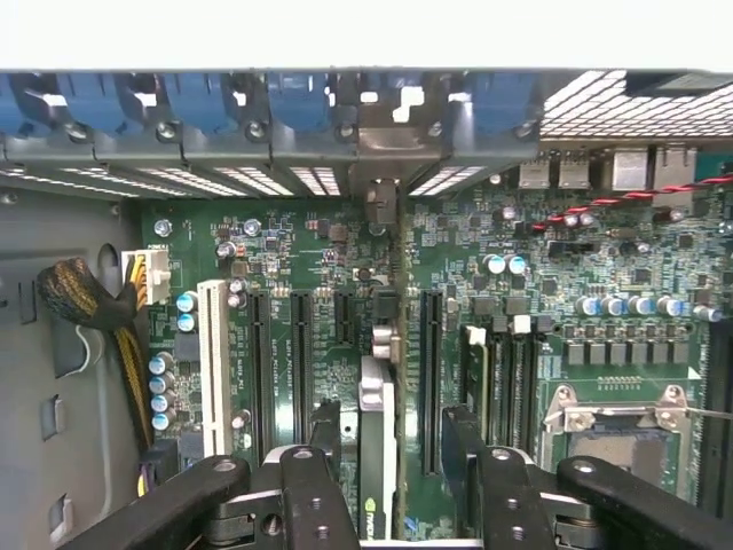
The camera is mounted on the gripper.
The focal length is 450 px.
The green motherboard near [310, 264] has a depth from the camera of 21 cm.
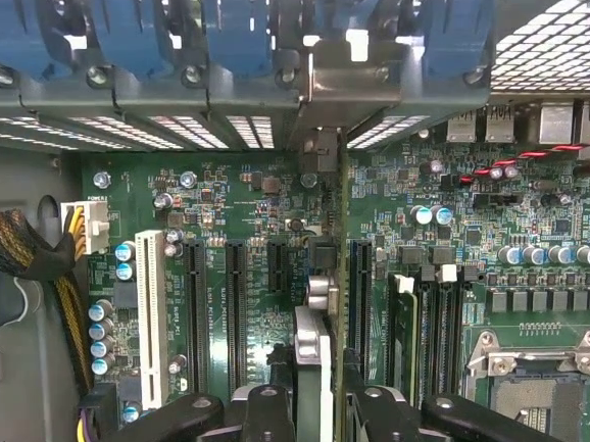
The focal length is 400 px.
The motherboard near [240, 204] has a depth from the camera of 20 cm.
